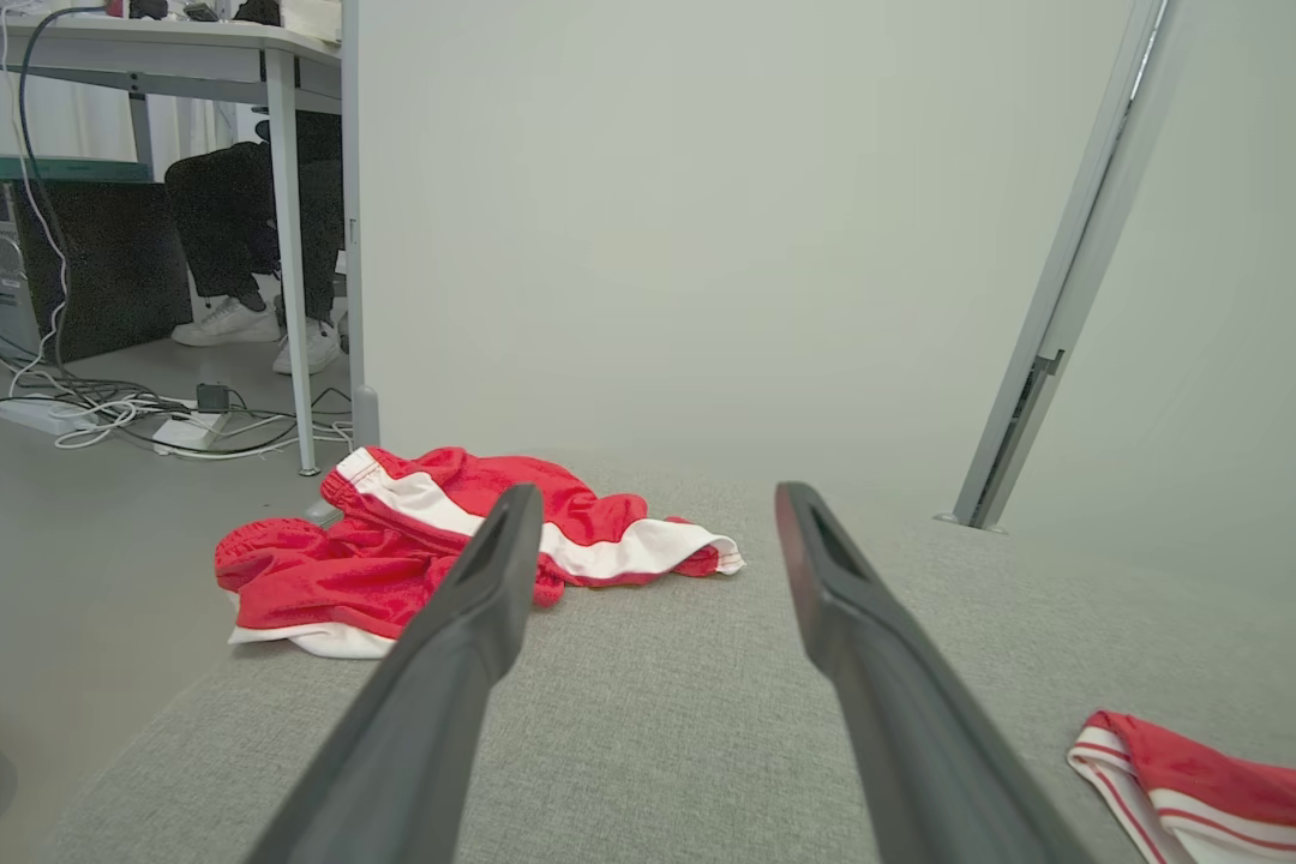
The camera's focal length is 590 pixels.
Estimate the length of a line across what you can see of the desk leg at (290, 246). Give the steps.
True span ≈ 77.0 cm
Edge pixels: (278, 52), (306, 475)
Span in pixels = √((306 - 278)² + (475 - 52)²) = 424 px
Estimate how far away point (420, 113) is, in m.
0.815
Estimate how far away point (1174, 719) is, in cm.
30.7
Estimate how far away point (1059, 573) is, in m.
0.461
